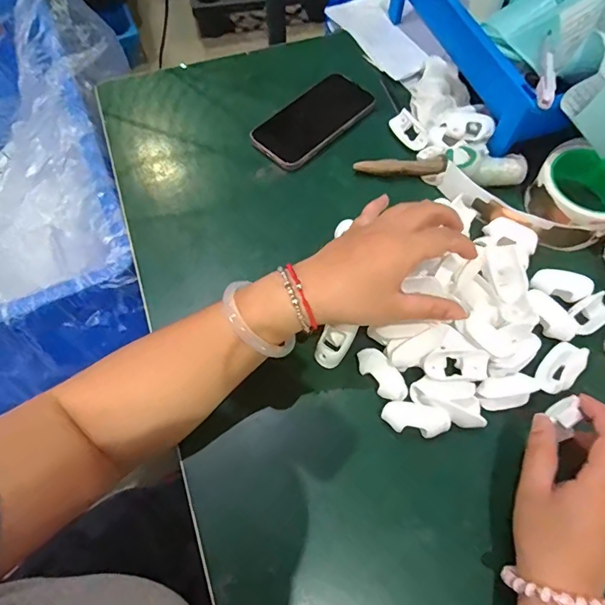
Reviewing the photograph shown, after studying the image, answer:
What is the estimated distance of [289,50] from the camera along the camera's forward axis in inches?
21.83

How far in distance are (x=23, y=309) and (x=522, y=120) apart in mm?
510

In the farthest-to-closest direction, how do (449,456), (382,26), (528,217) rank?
(382,26) > (528,217) > (449,456)

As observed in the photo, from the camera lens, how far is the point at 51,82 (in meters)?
0.546

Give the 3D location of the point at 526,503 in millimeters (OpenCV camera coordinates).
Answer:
(153, 137, 300)

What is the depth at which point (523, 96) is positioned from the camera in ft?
1.383

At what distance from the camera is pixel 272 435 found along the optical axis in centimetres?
36.2

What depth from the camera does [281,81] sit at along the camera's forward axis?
0.531 metres

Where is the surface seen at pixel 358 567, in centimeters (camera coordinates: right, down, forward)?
(4.3, 20.0, 33.1)

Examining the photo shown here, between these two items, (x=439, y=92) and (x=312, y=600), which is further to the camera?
(x=439, y=92)

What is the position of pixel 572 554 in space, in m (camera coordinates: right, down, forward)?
(0.167, 0.156, 0.272)

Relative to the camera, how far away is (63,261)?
1.654 feet

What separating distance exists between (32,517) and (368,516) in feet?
0.768

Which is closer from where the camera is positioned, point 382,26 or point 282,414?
point 282,414

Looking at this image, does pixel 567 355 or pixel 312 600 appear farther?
pixel 567 355

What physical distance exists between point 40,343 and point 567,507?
0.477 m

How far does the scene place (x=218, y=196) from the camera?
1.496 ft

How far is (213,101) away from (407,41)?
27.1cm

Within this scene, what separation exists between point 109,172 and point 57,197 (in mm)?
62

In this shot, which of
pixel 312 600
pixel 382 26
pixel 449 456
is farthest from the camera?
pixel 382 26

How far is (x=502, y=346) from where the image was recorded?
1.186ft

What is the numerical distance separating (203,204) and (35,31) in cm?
38.1

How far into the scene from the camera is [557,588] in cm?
26.5
